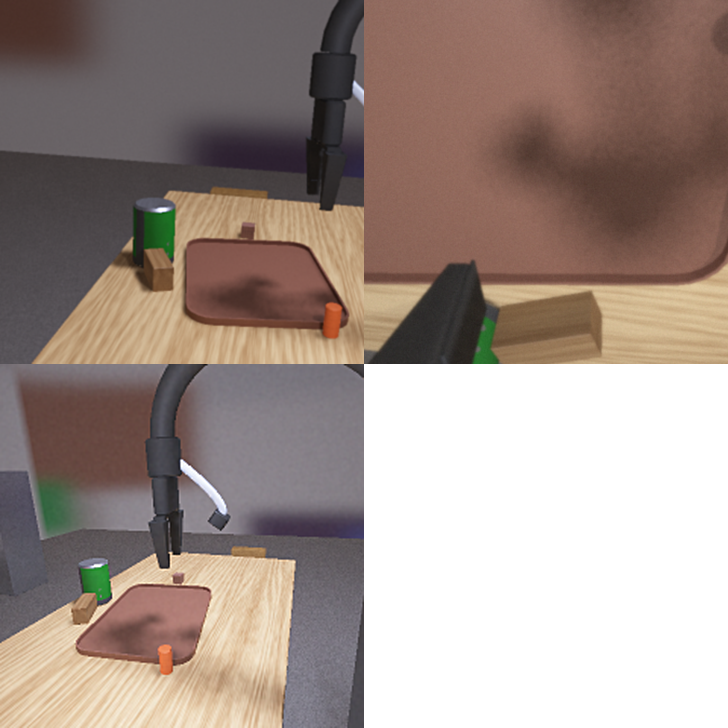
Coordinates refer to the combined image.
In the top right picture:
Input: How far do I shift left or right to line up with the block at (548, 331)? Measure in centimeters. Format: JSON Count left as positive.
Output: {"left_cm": 5.2}
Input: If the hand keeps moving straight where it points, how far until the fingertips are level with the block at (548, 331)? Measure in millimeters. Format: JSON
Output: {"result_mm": 129}
